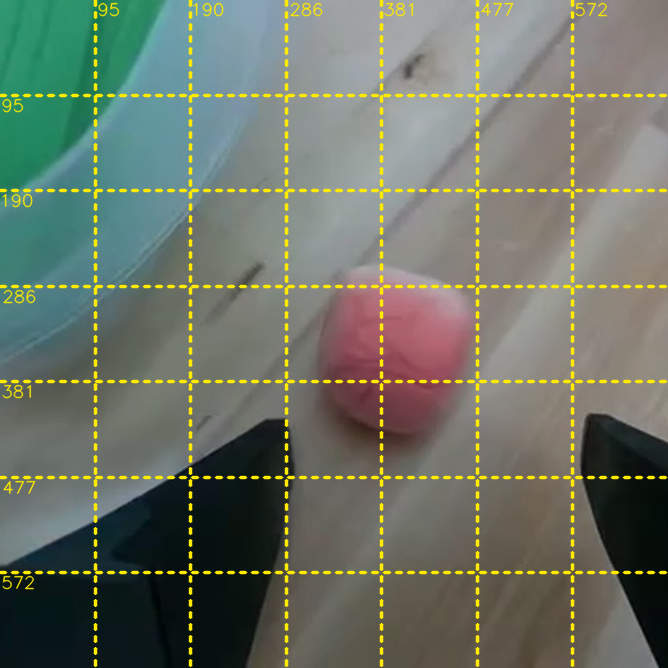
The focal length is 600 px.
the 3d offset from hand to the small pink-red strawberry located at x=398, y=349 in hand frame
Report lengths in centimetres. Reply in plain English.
Relative to the jaws and in their own frame, the small pink-red strawberry located at x=398, y=349 is 0.6 centimeters left, 1.9 centimeters up and 0.2 centimeters back.
